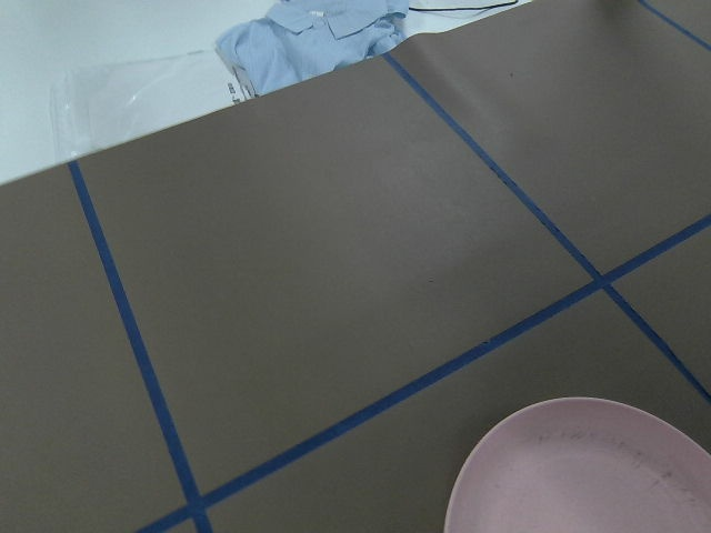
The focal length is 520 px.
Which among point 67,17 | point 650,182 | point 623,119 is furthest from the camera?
point 67,17

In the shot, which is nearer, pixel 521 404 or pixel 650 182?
pixel 521 404

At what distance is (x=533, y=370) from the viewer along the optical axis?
44.2 centimetres

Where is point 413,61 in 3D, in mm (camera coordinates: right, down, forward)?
(74, -266, 660)

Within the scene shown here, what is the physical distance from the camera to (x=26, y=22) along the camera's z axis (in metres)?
0.84

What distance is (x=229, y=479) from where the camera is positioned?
0.39 m

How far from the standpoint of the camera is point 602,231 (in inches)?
20.51

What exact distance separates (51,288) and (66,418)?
129 millimetres

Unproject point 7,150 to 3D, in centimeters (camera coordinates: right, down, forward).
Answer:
(-46.7, -16.0, 68.9)

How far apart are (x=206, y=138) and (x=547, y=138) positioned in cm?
38.7

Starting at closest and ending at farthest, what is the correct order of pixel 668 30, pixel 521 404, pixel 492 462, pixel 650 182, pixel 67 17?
pixel 492 462
pixel 521 404
pixel 650 182
pixel 668 30
pixel 67 17

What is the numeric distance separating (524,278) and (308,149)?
269 mm

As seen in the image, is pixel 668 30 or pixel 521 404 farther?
pixel 668 30

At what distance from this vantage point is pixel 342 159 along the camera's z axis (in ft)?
1.86

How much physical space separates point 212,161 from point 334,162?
0.435 ft

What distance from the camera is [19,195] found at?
53.2 cm

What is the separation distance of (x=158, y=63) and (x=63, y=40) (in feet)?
0.56

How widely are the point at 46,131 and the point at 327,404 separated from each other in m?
0.58

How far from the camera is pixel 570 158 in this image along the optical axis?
0.57 meters

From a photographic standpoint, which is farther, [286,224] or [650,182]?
[650,182]

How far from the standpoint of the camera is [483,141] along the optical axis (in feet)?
1.92

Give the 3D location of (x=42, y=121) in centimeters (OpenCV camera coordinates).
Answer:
(-43.8, -20.7, 72.0)

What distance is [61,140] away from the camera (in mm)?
700
